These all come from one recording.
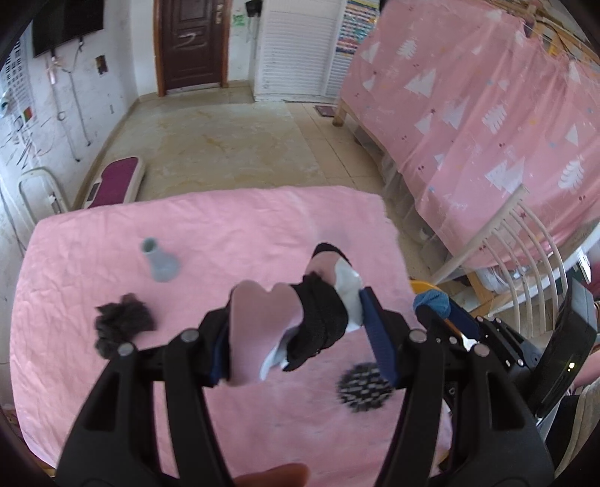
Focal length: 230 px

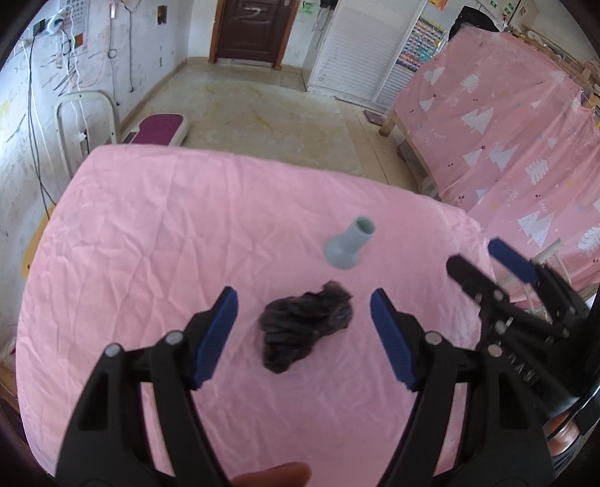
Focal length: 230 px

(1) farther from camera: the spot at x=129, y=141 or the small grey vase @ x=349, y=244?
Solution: spot at x=129, y=141
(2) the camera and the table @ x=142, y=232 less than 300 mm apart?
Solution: yes
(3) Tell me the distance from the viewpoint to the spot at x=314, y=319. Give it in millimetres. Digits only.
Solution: 135
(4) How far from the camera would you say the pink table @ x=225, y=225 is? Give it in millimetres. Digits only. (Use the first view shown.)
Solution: 254
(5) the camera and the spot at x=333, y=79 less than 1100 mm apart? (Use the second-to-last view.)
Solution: no
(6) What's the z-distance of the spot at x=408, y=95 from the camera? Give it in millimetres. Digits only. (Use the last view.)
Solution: 1524
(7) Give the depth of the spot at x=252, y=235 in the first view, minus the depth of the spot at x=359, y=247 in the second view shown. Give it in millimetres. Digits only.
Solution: 67
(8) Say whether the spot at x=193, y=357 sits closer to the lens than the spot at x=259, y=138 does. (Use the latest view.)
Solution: yes
